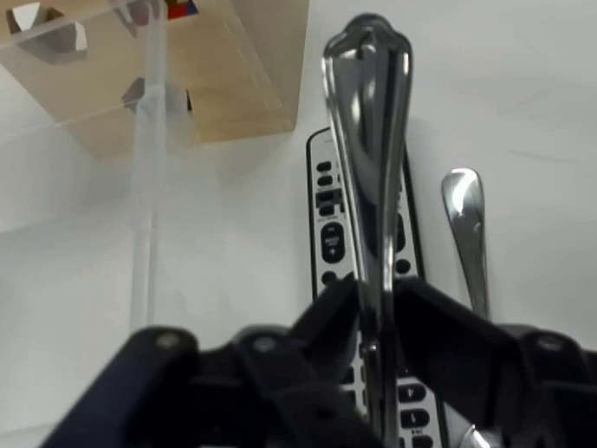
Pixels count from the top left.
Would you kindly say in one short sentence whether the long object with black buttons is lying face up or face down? It is lying face up, with its buttons showing.
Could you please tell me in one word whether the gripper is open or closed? Closed
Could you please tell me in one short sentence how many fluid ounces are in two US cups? There are 16 US fluid ounces in two US cups.
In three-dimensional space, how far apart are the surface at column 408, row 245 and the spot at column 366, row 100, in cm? 13.8 centimeters
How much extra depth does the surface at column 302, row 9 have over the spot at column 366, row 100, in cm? 24.2 centimeters
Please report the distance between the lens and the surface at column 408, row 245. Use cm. 28.3 centimeters
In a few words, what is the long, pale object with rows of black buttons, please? A remote control
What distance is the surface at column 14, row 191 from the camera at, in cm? 39.1 centimeters
